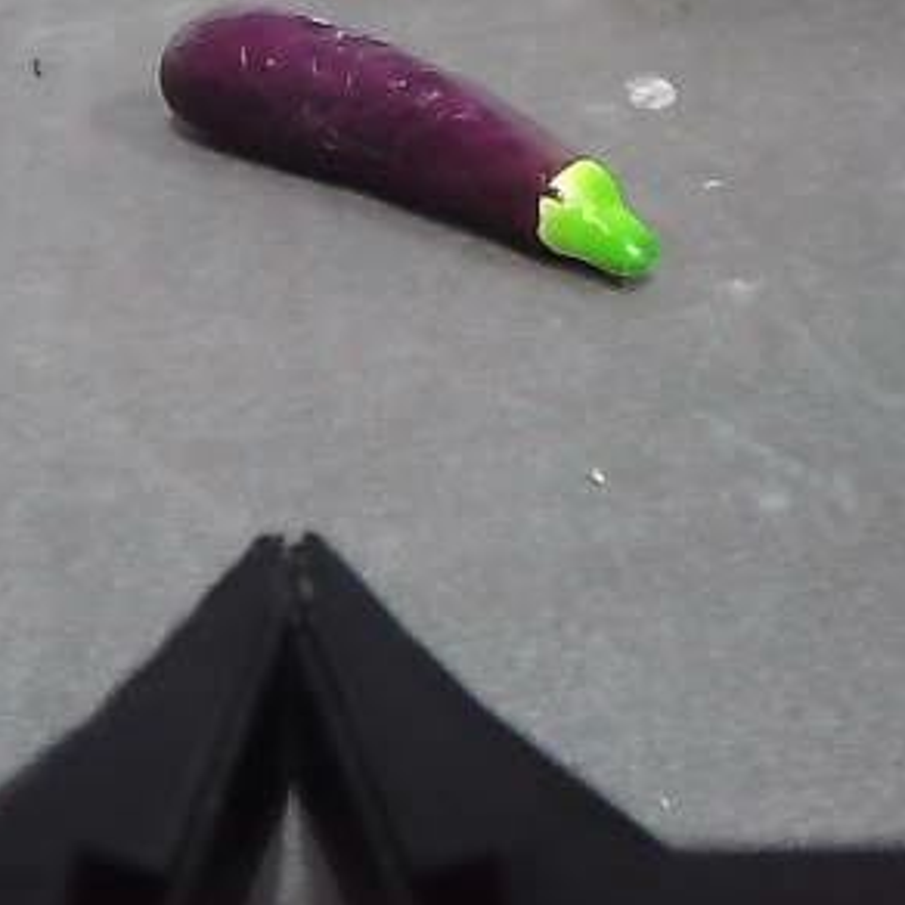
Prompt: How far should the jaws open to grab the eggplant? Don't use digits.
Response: Four centimetres

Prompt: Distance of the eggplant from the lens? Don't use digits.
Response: Forty centimetres

